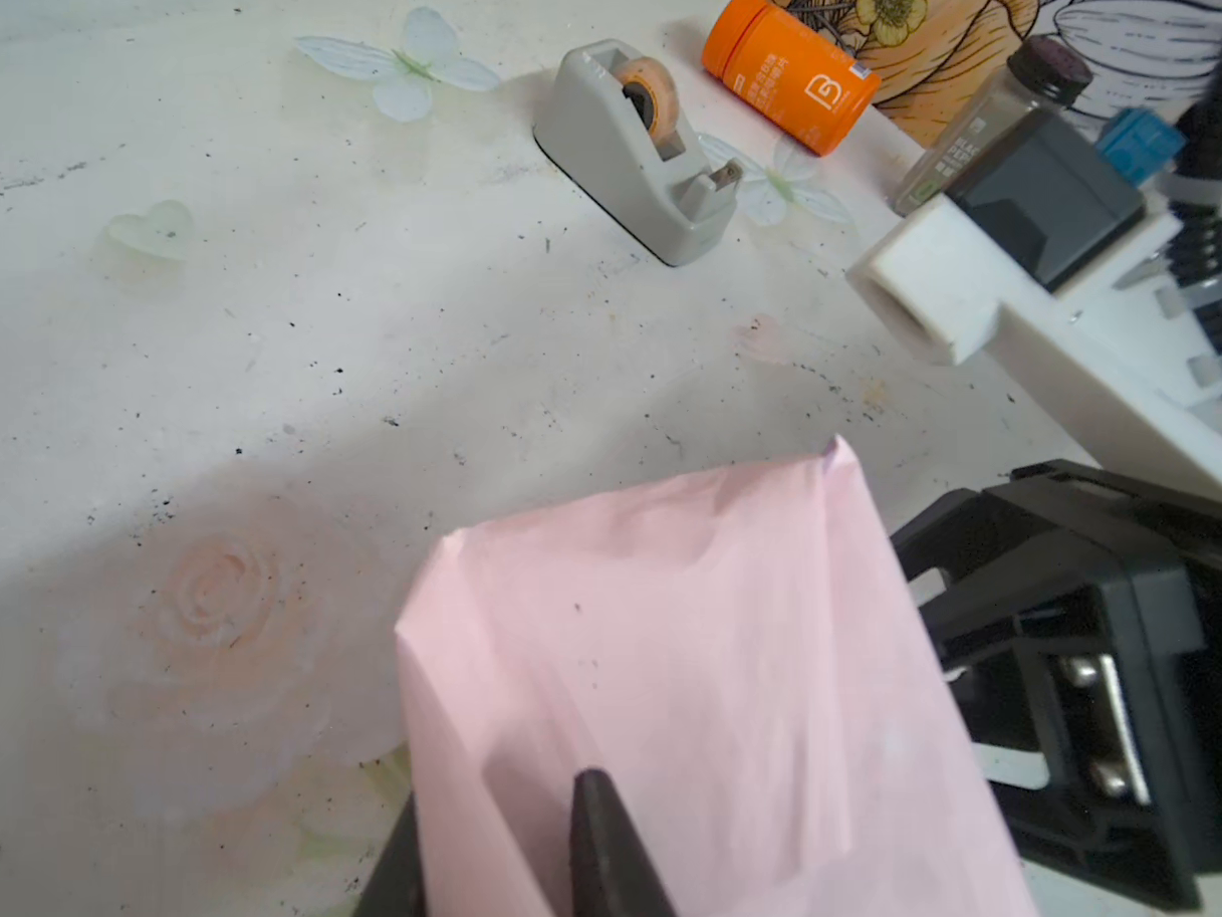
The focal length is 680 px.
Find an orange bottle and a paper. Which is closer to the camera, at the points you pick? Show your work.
Orange bottle: pixel (803, 83), depth: about 43.9 cm
Paper: pixel (683, 636), depth: about 10.9 cm
Depths: 10.9 < 43.9
Answer: paper
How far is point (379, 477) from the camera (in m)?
0.263
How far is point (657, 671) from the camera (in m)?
0.107
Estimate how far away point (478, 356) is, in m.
0.305
